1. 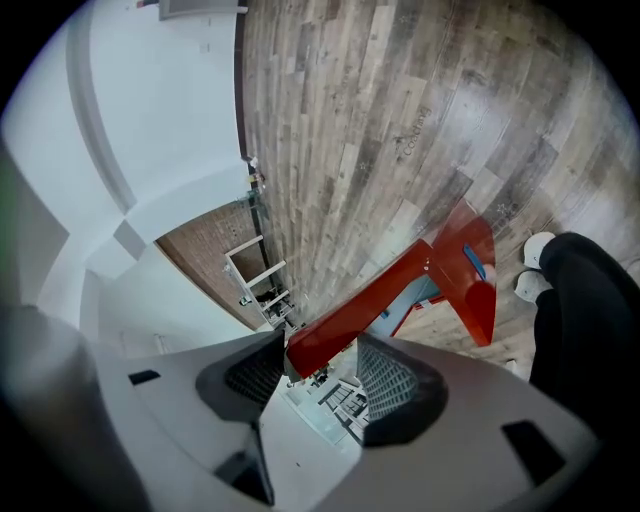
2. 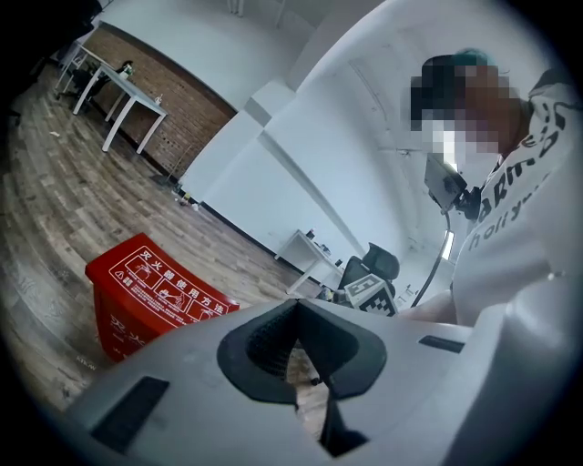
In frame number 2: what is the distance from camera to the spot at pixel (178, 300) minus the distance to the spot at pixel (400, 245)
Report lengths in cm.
-356 cm.

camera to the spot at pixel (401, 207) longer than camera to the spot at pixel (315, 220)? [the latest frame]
Yes.

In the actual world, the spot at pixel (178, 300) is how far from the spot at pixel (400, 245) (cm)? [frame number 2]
510 cm.

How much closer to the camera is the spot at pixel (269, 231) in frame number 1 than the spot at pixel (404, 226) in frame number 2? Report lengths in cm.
135 cm.

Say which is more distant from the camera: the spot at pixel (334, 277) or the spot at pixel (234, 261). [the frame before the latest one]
The spot at pixel (234, 261).

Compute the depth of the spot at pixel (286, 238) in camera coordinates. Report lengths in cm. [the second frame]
256 cm.

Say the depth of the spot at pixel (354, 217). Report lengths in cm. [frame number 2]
273 cm.

